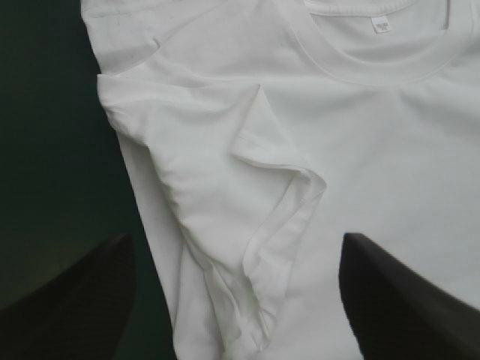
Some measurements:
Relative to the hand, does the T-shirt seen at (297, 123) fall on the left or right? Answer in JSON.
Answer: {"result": "right"}
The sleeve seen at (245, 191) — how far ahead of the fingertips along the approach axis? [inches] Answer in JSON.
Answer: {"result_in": 6.9}
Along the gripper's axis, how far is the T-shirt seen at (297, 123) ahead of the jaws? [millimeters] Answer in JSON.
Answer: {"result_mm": 202}
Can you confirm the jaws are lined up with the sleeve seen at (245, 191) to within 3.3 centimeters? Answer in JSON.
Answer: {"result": false}
